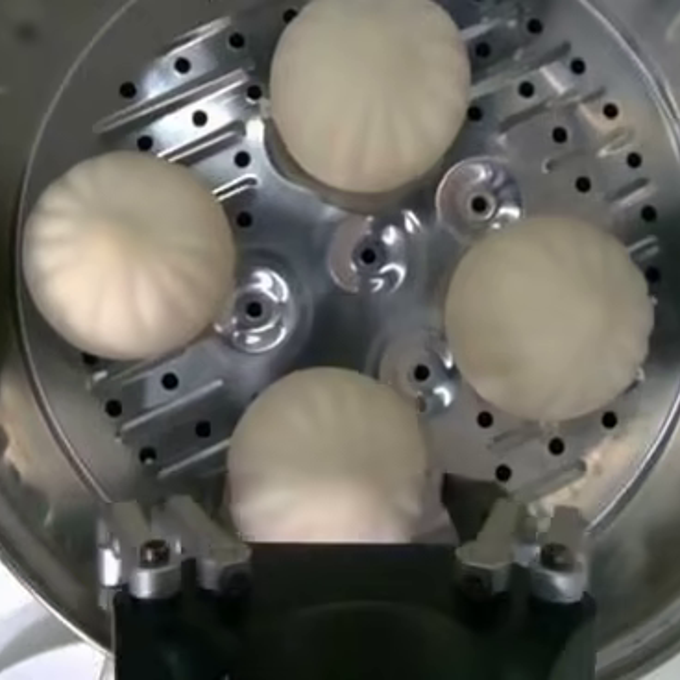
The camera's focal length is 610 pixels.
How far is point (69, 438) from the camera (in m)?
0.233
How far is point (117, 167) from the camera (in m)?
0.205
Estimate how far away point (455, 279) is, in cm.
23.2
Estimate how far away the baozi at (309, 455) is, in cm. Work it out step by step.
Actual span ≈ 7.8 cm
Opposite edges: (228, 455), (429, 455)
Span in the image = 429 - 228 = 201 px
Distance = focal length × actual span / span in the image = 610 × 7.8 / 201 = 23.7 cm
